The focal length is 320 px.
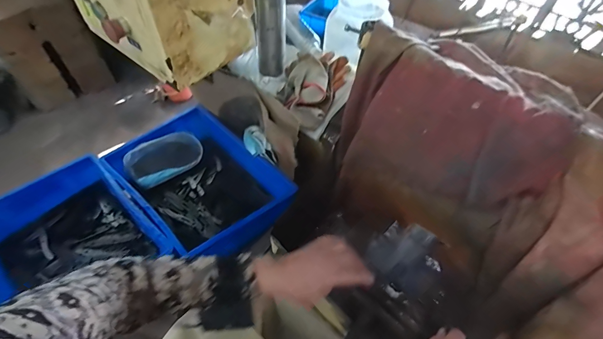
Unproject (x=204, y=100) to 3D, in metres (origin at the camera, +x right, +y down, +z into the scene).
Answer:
(-0.301, -0.215, 0.992)

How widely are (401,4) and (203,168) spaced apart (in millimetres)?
2219

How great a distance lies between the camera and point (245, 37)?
1.995 feet

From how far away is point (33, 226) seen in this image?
762mm

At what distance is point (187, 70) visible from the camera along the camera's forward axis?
1.812 feet

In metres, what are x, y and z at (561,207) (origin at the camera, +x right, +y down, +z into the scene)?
(0.377, 0.055, 0.462)

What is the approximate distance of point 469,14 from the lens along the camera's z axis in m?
2.172

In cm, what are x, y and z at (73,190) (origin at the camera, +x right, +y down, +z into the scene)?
(-58.7, 5.3, 82.2)

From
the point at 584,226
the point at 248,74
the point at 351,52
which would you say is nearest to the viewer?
the point at 584,226

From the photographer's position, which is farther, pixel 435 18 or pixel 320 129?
pixel 435 18

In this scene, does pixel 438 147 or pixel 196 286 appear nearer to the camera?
pixel 196 286

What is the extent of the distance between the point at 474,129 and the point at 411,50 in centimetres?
17.3

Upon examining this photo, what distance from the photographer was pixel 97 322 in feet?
1.000

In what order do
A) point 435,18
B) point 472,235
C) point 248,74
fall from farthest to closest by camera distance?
point 435,18 > point 248,74 > point 472,235

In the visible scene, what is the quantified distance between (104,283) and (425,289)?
23.87 inches

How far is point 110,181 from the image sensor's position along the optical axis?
763mm

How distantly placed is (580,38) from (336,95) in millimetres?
1991

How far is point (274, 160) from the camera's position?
2.756 feet

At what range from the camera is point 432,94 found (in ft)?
1.735

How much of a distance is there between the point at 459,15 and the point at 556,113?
2.119m

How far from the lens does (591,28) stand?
1.806m

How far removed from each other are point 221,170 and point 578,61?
2207 millimetres

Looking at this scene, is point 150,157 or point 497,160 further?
point 150,157
